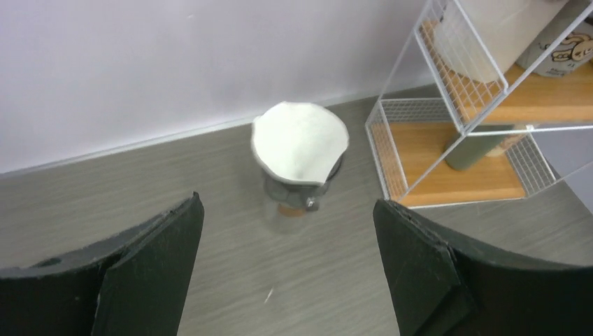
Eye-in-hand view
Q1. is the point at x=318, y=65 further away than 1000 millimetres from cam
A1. no

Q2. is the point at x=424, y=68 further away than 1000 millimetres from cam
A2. no

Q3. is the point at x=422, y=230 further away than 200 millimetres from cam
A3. no

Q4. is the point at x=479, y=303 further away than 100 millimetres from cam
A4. no

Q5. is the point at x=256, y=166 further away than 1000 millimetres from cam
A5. no

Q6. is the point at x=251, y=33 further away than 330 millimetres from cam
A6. yes

